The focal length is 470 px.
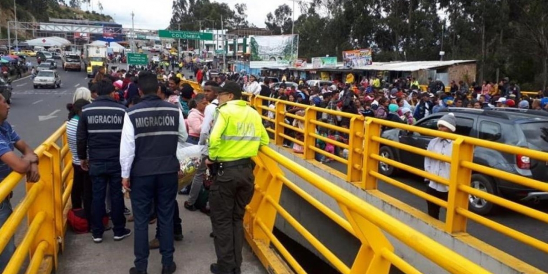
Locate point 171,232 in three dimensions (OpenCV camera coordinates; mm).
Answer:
(-917, 851, 4164)

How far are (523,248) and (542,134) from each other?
2350mm

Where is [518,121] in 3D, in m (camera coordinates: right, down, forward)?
(3.59, -0.23, 6.86)

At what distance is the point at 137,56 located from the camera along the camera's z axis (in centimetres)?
3850

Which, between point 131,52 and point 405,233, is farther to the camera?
point 131,52

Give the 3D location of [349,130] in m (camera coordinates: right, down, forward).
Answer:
(1.06, -0.09, 6.59)

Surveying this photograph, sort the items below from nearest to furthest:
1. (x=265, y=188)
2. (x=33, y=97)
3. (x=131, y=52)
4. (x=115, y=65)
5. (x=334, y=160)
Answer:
(x=265, y=188) → (x=334, y=160) → (x=33, y=97) → (x=131, y=52) → (x=115, y=65)

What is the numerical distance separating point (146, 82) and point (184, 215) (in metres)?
2.33

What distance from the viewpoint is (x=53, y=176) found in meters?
3.99

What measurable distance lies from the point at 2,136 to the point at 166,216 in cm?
150

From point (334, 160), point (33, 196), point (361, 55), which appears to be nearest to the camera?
point (33, 196)

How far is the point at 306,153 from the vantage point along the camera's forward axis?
27.0 feet

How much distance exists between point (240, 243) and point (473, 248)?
7.06 feet

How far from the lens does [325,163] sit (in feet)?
31.6

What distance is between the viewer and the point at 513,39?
38.6 metres

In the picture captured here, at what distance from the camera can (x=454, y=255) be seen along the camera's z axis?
5.84ft

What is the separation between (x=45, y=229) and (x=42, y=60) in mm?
75208

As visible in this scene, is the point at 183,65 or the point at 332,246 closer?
the point at 332,246

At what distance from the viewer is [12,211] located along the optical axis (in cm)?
357

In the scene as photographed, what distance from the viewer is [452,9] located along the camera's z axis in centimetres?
4744

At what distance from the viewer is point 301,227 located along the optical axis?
11.8 ft

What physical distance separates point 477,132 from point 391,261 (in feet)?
18.9

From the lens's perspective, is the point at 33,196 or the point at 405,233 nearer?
the point at 405,233
